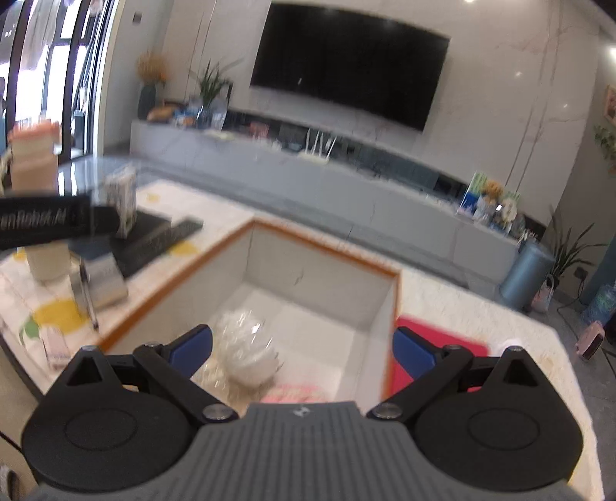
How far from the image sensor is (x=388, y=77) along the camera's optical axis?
1353 millimetres

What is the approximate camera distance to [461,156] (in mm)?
1508

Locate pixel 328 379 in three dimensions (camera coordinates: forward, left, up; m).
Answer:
(0.304, -0.028, -0.138)

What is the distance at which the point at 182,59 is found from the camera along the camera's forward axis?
1.682 m

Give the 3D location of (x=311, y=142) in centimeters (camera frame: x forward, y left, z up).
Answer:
(173.6, -5.0, 73.8)

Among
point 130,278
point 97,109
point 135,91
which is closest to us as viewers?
point 130,278

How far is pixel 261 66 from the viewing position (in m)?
1.522

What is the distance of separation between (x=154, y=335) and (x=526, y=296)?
1797mm

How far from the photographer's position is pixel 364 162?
1.731 metres

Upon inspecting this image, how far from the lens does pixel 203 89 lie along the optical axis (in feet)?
5.367

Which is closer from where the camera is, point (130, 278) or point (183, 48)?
point (130, 278)

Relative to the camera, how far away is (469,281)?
4.823 ft

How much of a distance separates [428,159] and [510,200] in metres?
0.611

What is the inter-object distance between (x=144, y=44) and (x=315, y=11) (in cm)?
138.9

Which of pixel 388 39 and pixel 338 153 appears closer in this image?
pixel 388 39

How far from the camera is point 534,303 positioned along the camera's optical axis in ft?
4.421

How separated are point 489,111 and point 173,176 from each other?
2.062 meters

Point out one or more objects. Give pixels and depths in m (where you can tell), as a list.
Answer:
- orange-rimmed white box (311, 273): 0.374 m
- red mat (442, 342)
